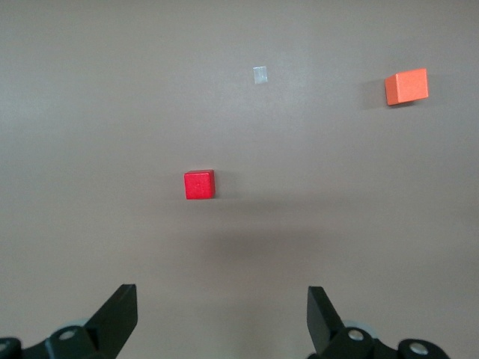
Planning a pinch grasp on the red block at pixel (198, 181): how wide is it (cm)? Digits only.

5.4

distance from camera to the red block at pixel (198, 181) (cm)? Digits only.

53.8

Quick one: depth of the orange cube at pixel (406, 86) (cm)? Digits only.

48.8

